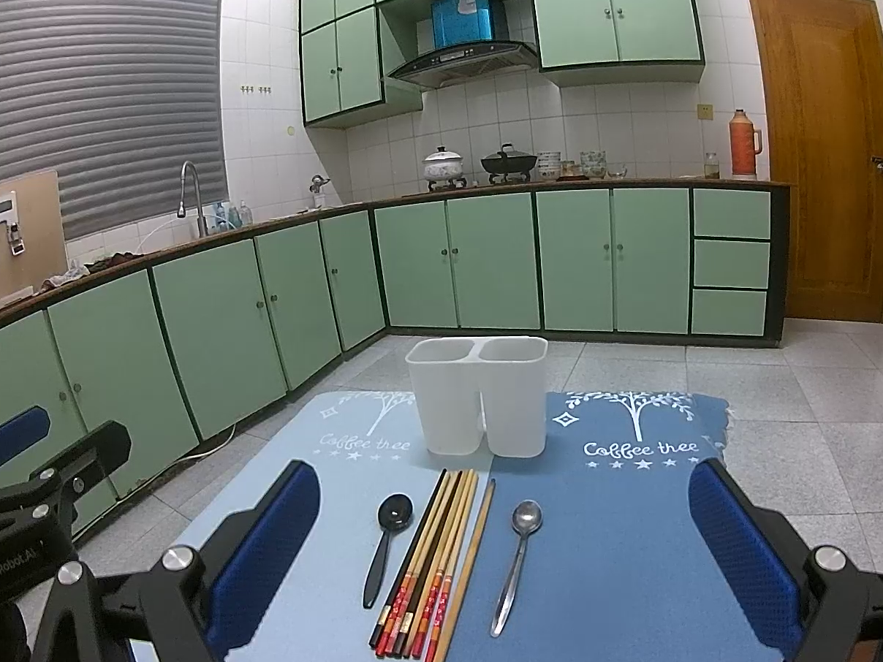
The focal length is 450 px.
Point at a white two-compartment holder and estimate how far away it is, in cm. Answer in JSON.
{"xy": [473, 385], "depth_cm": 47.5}
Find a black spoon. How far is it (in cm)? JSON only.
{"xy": [395, 510], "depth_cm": 40.7}
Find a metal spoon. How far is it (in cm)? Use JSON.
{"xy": [525, 517], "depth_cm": 39.3}
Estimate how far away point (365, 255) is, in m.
2.347
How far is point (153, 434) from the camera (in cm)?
118.8
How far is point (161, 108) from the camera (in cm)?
146.4
